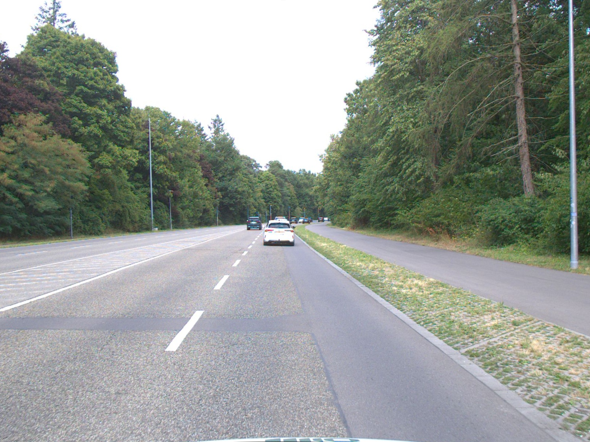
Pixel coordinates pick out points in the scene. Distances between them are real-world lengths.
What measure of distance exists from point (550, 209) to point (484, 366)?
45.8 ft

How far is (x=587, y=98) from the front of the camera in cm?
2784

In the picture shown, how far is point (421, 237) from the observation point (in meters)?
36.3

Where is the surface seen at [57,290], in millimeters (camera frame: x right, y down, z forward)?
(-5018, 1407, 12490)

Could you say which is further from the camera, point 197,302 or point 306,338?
point 197,302

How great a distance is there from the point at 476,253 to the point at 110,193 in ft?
164

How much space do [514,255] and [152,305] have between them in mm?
14284

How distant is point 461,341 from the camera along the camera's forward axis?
25.2 feet

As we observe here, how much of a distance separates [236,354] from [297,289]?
6.36m

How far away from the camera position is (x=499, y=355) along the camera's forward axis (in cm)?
683

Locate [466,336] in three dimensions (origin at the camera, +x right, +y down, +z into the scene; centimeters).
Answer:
(230, 147, 804)

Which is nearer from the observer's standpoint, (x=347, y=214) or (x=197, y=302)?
(x=197, y=302)

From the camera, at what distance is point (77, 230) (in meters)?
52.8

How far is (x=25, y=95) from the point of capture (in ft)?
141

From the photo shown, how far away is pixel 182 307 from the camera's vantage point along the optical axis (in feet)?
33.7

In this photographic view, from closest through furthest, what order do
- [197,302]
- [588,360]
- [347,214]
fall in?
[588,360] < [197,302] < [347,214]

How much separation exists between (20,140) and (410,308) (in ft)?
113

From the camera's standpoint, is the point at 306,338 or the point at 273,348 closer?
the point at 273,348

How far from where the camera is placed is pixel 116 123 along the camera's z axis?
55.9 metres

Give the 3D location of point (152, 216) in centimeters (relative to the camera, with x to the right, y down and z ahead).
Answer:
(-1844, -59, 7677)

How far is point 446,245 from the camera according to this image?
29.3 m

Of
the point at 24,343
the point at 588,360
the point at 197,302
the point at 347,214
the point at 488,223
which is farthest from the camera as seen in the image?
the point at 347,214

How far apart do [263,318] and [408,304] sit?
3024 mm
